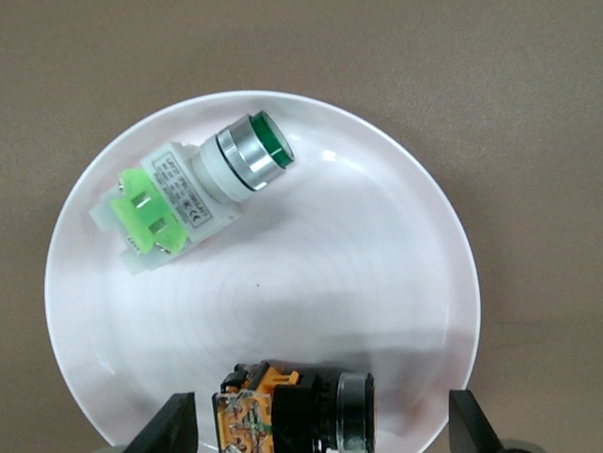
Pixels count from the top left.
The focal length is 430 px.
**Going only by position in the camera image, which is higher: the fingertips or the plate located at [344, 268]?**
the plate located at [344, 268]

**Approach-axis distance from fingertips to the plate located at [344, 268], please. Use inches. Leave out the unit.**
1.4

